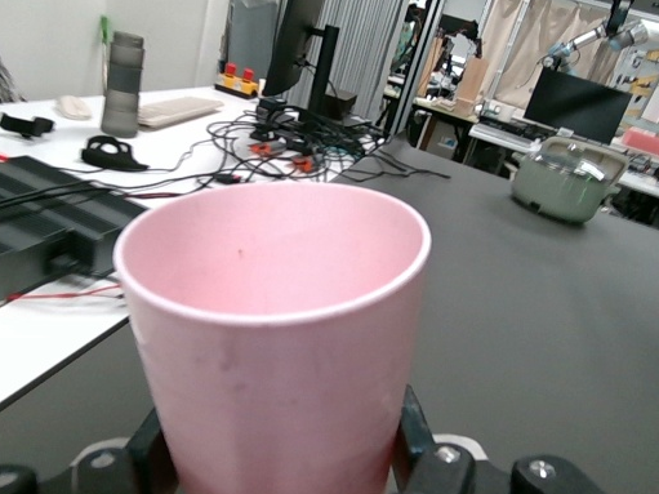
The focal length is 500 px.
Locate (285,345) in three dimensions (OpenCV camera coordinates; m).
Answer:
(-0.007, 0.016, 0.082)

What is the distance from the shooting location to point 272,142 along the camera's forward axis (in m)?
1.258

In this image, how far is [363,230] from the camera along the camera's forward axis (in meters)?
0.134

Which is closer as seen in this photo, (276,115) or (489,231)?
(489,231)

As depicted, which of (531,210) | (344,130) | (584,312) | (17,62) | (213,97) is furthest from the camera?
(17,62)

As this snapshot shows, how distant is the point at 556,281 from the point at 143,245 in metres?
0.976

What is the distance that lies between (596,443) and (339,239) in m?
0.551

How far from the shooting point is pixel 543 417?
0.570 meters

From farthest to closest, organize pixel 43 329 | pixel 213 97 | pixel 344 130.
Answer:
pixel 213 97
pixel 344 130
pixel 43 329

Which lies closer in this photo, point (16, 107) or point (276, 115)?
point (16, 107)

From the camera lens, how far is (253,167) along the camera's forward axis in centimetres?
111.0

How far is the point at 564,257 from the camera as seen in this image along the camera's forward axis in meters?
1.111

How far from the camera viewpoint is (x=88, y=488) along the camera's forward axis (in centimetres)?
10.2

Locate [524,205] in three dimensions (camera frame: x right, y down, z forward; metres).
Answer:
(0.564, -0.120, 1.453)

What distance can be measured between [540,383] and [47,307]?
1.912 ft

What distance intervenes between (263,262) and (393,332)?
59 millimetres

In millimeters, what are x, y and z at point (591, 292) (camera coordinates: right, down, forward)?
(504, 87, 966)

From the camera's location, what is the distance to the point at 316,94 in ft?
4.478

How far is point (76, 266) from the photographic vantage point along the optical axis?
22.09 inches

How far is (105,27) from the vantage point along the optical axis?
2565mm

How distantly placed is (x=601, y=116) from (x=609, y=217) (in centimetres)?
153.2

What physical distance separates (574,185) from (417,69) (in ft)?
2.123

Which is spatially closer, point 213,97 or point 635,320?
point 635,320
